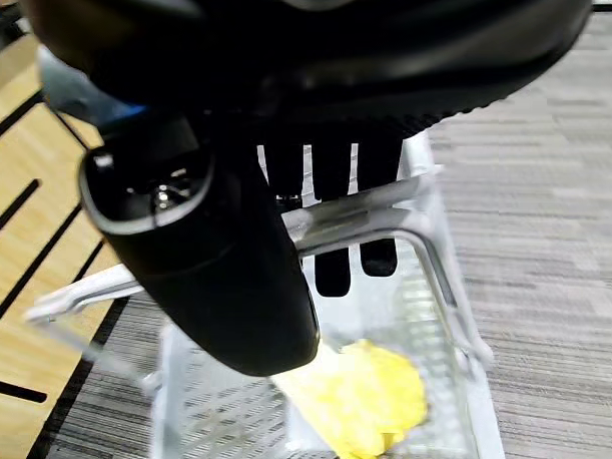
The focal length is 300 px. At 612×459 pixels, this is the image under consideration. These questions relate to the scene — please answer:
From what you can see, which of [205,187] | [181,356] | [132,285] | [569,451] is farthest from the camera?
[569,451]

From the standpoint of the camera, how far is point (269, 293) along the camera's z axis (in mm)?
72

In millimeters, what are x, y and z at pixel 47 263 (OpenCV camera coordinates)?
(-483, 63, 560)

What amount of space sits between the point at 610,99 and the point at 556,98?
0.173m

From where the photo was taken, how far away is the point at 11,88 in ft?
1.598

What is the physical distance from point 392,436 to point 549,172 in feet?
2.990

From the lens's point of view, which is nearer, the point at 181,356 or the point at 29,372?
the point at 181,356

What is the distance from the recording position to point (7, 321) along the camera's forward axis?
19.42 inches

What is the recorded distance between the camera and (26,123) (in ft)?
1.722

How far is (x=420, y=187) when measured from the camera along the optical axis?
0.327 ft

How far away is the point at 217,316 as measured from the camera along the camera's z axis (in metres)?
0.072

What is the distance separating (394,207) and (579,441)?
2.279ft

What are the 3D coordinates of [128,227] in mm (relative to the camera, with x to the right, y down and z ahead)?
(-33, 0, 56)

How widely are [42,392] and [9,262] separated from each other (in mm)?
254

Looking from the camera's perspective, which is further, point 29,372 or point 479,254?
point 479,254

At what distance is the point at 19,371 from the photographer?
1.670ft

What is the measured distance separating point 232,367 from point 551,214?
97.4cm

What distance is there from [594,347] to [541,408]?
0.580ft

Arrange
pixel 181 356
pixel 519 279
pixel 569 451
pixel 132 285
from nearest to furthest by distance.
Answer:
pixel 132 285
pixel 181 356
pixel 569 451
pixel 519 279

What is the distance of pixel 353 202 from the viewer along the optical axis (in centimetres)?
9.8

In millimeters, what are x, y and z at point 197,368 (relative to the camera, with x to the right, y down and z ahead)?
(-110, 142, 304)

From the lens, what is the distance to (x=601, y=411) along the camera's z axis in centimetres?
51.3

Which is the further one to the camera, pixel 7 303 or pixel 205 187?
pixel 7 303
